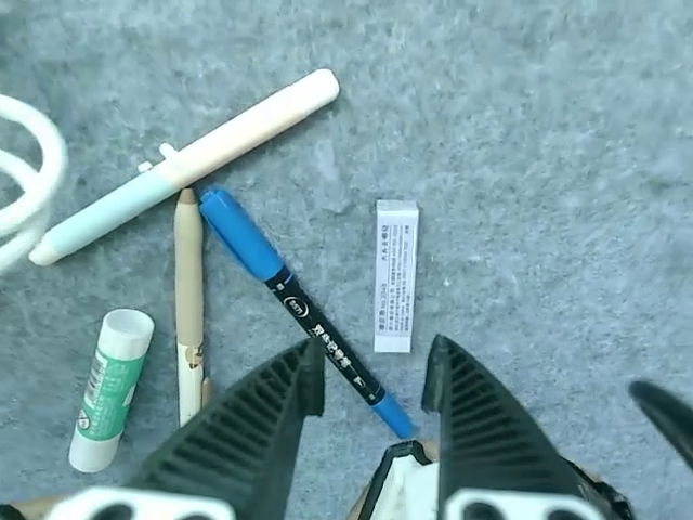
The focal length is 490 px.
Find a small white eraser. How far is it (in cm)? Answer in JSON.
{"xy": [395, 216], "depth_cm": 17.9}
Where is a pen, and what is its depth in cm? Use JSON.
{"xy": [246, 243], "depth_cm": 19.2}
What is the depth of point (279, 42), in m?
0.173
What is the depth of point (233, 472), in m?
0.083
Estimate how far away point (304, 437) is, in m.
0.237
